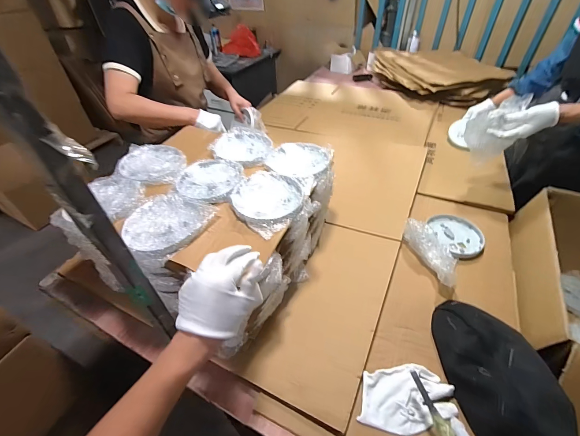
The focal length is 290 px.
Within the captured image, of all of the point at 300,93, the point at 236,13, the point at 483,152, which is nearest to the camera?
the point at 483,152

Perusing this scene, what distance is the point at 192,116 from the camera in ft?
3.075

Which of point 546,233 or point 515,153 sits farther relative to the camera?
point 515,153

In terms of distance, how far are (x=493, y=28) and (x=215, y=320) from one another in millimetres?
1900

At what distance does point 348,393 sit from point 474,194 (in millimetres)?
670

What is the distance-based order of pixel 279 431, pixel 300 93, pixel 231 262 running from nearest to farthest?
pixel 231 262 < pixel 279 431 < pixel 300 93

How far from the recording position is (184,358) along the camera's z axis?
1.102ft

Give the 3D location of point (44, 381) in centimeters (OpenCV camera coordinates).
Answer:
(-64.1, 42.8, 74.7)

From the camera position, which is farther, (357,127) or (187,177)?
(357,127)

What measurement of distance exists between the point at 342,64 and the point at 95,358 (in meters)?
1.825

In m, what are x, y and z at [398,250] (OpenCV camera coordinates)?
(0.266, 0.079, 0.701)

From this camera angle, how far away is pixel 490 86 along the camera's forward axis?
1.204 m

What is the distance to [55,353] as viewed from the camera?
756mm

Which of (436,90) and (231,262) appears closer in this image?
(231,262)

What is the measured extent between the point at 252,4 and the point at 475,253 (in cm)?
198.5

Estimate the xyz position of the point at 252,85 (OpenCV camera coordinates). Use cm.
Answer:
(-24.5, -85.9, 186.1)

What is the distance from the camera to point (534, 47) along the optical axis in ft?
4.614

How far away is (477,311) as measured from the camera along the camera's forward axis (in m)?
0.535

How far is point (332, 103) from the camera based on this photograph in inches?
51.48

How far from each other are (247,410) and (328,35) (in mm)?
1982

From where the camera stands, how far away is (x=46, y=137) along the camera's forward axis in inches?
8.33

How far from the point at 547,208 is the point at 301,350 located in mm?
688

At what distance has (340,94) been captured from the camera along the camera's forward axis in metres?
1.372
